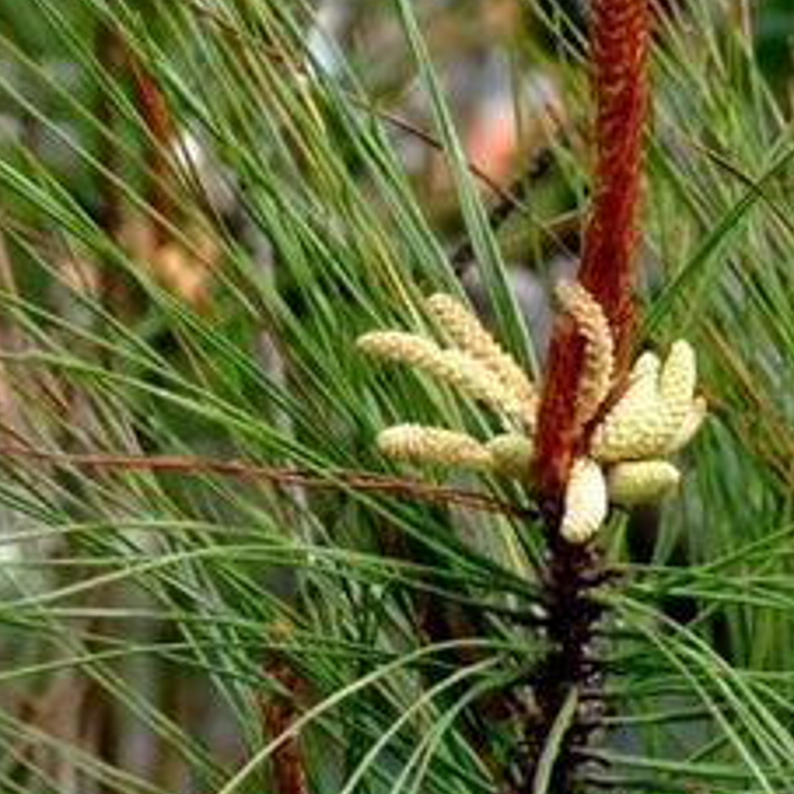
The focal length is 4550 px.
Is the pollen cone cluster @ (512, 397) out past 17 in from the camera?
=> yes
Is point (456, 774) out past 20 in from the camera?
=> yes
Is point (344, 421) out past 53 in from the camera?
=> no
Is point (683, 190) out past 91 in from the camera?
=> no
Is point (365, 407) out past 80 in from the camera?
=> no
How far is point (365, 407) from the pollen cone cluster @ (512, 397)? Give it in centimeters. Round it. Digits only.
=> 6
